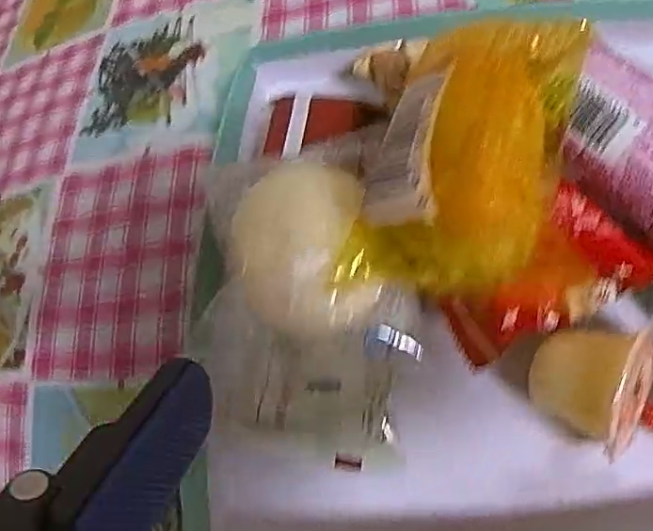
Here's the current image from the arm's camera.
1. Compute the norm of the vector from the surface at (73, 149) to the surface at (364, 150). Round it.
9 inches.
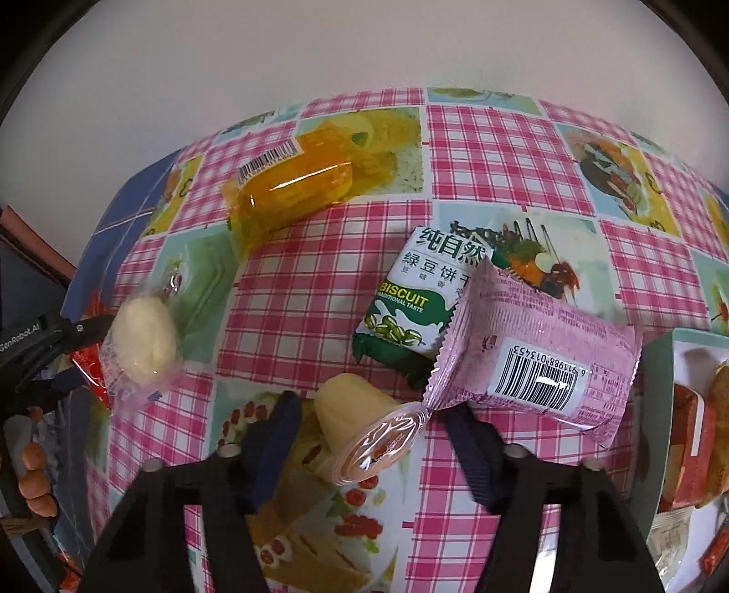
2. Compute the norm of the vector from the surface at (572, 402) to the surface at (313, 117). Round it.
12 inches.
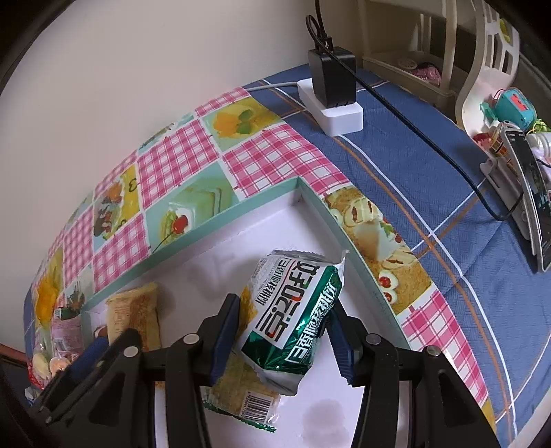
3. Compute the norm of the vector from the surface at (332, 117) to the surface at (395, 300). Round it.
7 inches.
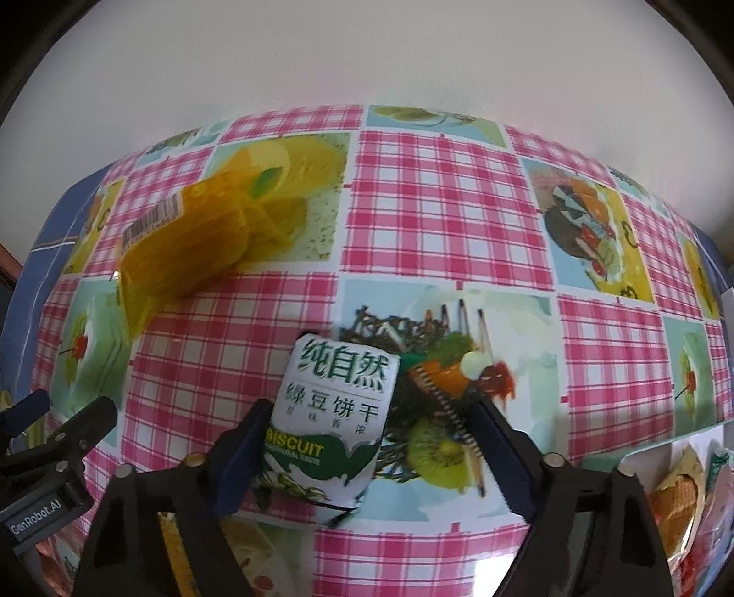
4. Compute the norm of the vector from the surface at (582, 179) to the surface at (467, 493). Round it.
10 inches.
